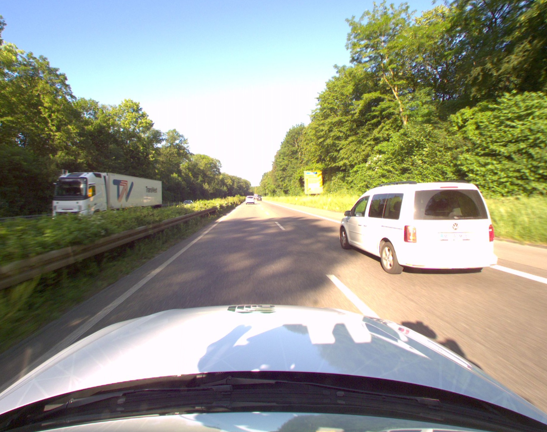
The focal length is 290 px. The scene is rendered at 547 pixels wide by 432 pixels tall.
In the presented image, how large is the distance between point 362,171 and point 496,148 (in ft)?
61.2

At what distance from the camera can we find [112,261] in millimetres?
6319

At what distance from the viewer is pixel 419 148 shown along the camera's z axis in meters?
21.8

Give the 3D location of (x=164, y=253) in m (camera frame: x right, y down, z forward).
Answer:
(-3.03, 1.02, 7.84)

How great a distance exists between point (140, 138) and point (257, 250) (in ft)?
165

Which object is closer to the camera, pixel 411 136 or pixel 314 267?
pixel 314 267

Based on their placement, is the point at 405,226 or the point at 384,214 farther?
the point at 384,214

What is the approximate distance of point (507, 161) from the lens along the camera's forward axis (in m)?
14.2

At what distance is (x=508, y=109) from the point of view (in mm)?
14430

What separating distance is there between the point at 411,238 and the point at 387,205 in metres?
1.15

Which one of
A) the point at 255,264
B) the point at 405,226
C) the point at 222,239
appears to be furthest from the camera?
the point at 222,239

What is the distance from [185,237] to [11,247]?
744cm

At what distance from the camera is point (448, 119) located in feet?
67.5

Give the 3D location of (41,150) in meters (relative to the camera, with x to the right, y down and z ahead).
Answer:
(-28.52, -7.93, 32.41)

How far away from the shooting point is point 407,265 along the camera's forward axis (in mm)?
5442

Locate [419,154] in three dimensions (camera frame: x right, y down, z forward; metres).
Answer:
(10.55, -4.50, 21.98)

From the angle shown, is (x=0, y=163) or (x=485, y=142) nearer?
(x=485, y=142)

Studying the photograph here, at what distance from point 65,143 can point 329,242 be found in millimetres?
40106

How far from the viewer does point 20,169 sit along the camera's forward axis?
21885 millimetres

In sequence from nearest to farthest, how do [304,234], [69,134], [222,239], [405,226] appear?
[405,226] → [222,239] → [304,234] → [69,134]

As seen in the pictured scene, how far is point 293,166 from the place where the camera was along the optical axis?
3102 inches

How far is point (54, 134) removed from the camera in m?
32.3

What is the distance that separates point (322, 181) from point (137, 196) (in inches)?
1320
